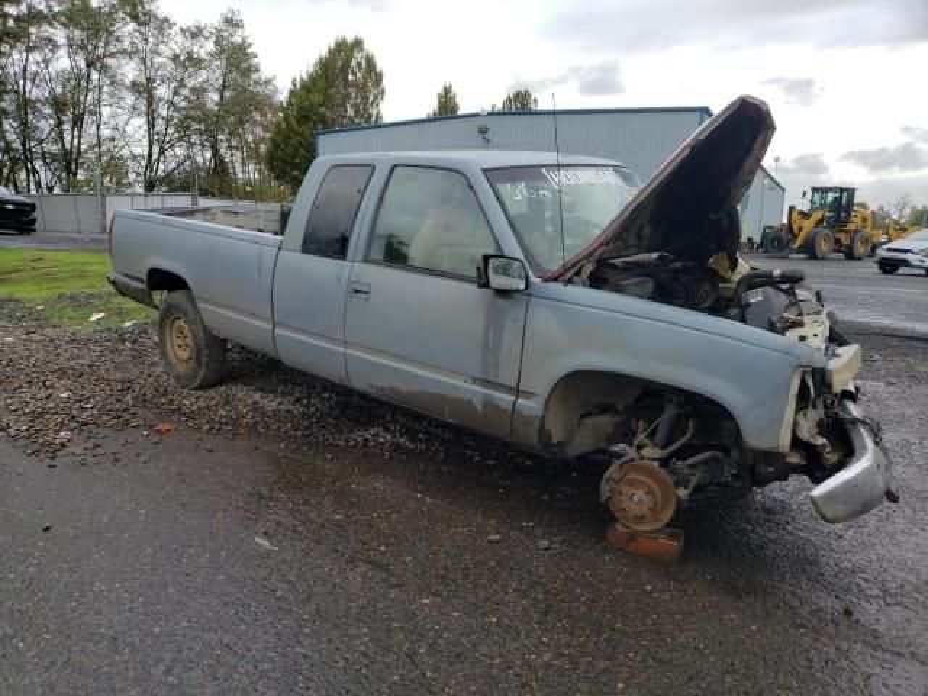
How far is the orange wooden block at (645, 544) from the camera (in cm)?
348.0
